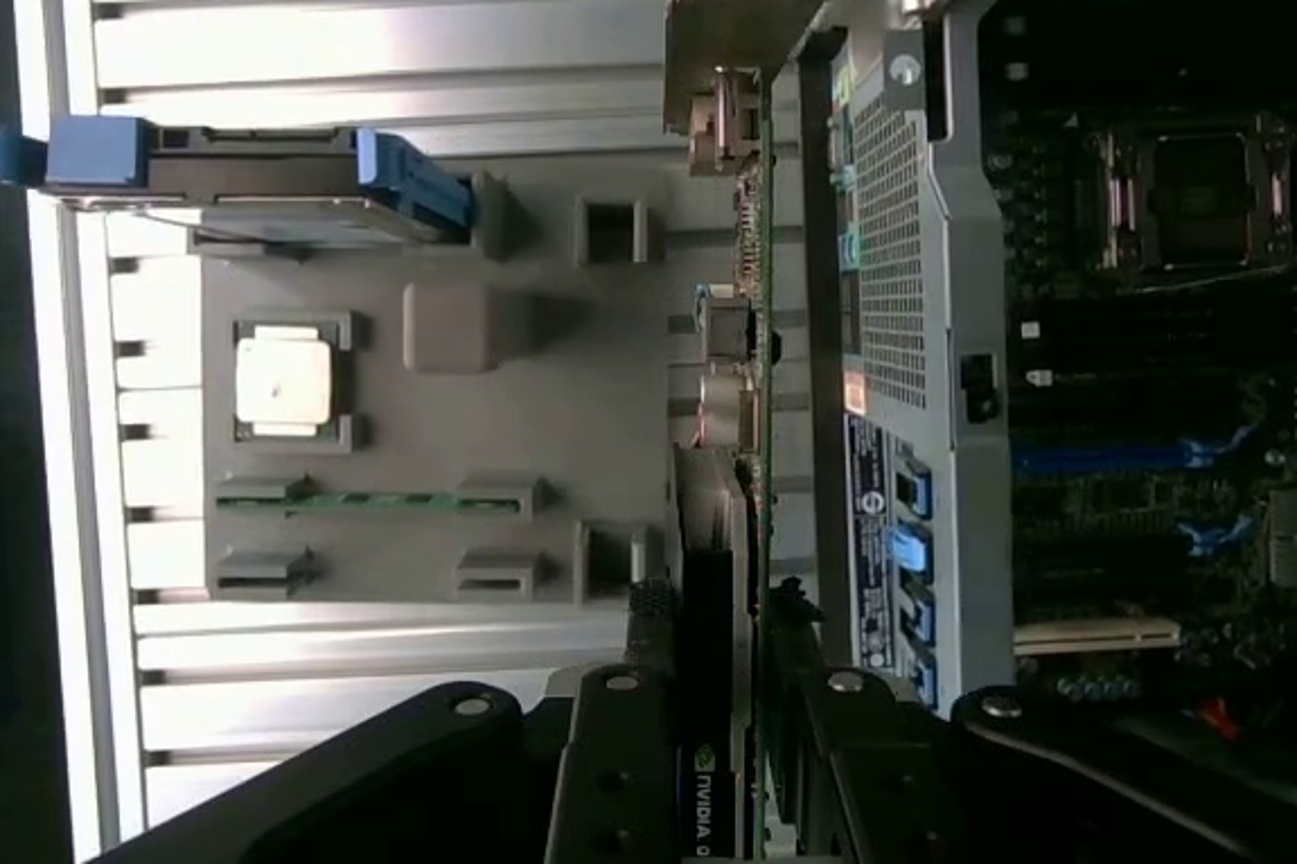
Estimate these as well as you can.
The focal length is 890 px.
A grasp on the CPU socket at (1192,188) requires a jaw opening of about 86 mm.
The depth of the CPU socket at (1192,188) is 401 mm.
